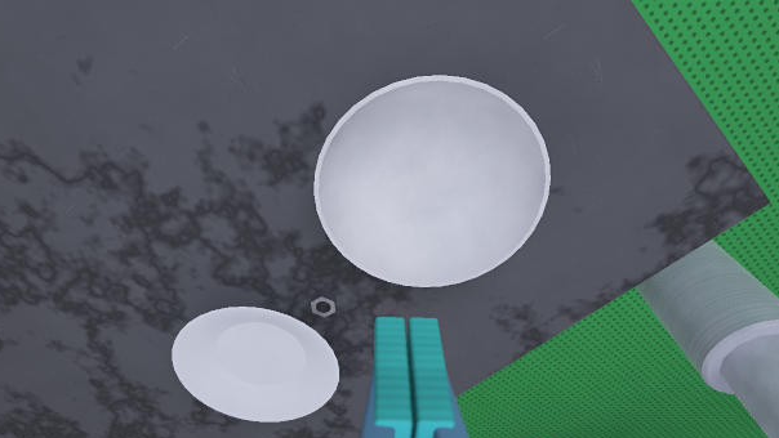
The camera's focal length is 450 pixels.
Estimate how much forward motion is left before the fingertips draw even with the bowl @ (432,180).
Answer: In the gripper's forward direction, the gap from the tips to the bowl @ (432,180) measures 20.0 cm.
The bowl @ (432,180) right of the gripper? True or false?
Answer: True.
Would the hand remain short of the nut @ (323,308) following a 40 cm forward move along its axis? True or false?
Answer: False.
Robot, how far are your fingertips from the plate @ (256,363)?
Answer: The plate @ (256,363) lies roughly 33.0 cm from the fingertips.
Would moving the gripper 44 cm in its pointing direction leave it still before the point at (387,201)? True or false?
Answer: False.
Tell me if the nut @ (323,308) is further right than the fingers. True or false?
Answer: False.
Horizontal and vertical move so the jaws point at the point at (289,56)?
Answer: The end effector points straight at the point at (289,56) after shifting 6.1 cm to the left and 3.8 cm up.
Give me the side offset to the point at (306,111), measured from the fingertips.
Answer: To line the gripper up with the point at (306,111), it needs to move 5.4 cm to the left.
